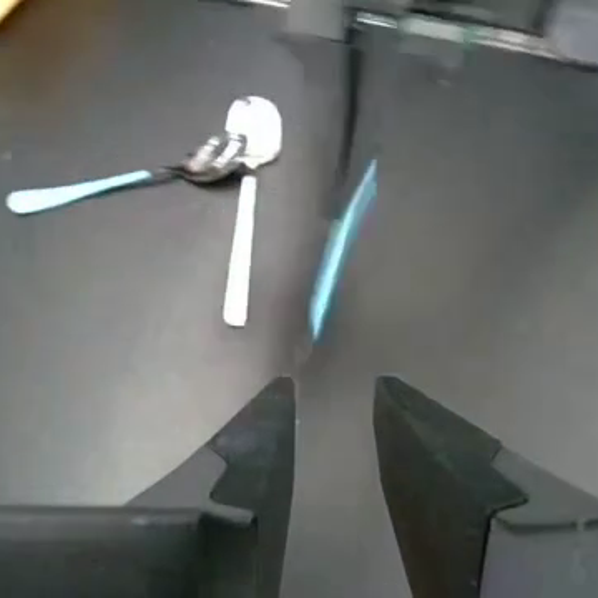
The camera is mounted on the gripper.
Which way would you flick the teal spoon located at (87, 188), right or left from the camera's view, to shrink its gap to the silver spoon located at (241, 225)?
Right.
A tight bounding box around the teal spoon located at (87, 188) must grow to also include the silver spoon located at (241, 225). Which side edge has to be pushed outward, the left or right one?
Right.
